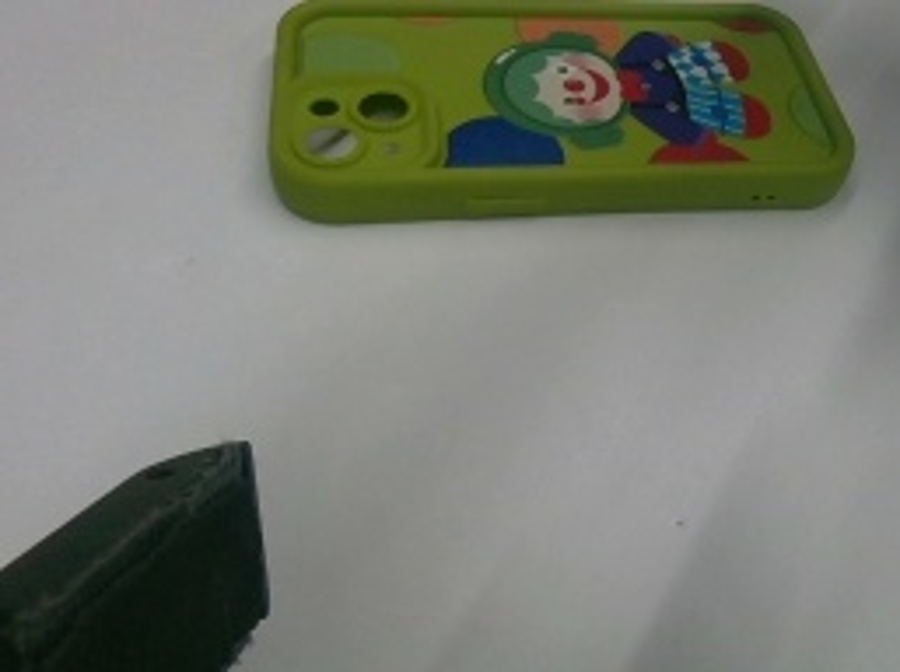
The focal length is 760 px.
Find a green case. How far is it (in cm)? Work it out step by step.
Pixel: (467, 110)
Endpoints: (274, 110), (838, 110)
Size in pixels = 838 − 274 = 564 px
True size ≈ 14.8 cm
Distance from the camera = focal length × true size / size in pixels = 760 × 14.8 / 564 = 19.9 cm
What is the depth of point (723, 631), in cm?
14.3
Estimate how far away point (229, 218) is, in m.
0.18
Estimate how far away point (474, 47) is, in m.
0.21
